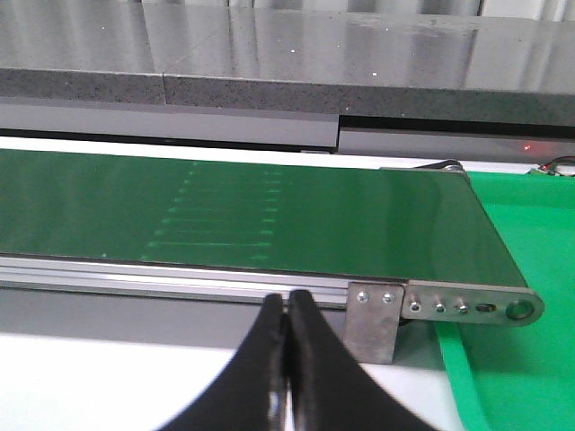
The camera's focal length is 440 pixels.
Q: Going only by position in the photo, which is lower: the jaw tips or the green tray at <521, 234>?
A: The jaw tips.
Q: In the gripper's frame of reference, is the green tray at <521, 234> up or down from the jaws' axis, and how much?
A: 109 mm down.
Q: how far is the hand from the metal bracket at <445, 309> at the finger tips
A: Roughly 182 mm.
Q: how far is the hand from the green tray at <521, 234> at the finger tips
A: Roughly 394 mm.
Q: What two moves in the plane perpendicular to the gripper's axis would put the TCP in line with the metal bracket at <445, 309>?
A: 93 mm to the right and 82 mm down.
